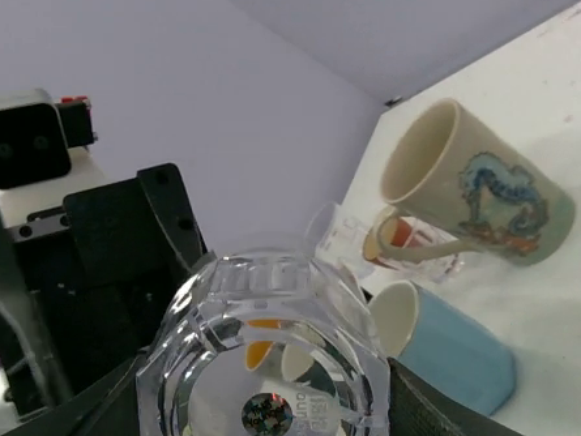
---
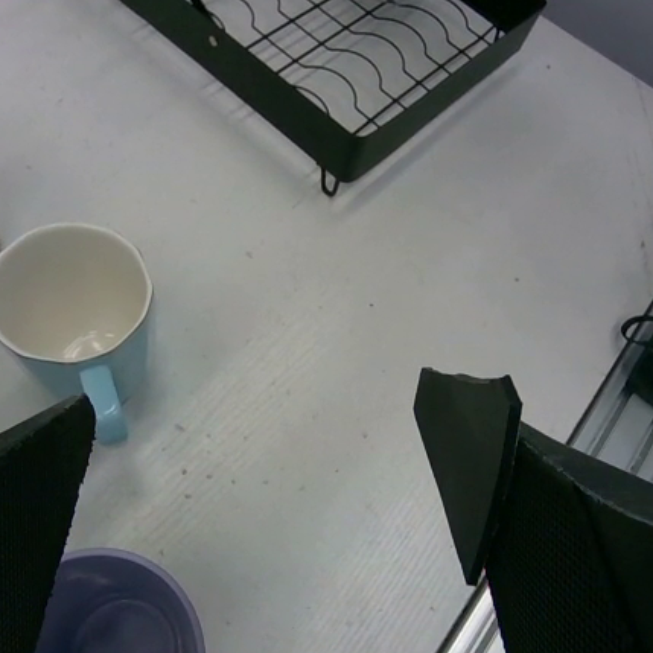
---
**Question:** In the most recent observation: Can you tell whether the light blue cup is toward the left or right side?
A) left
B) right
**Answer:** A

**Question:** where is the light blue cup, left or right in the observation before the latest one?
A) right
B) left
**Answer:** A

